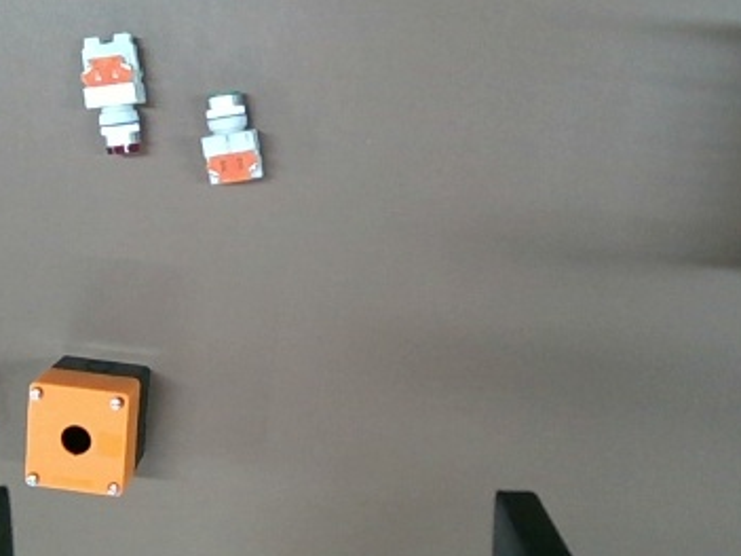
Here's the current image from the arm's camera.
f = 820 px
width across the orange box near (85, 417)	3 inches
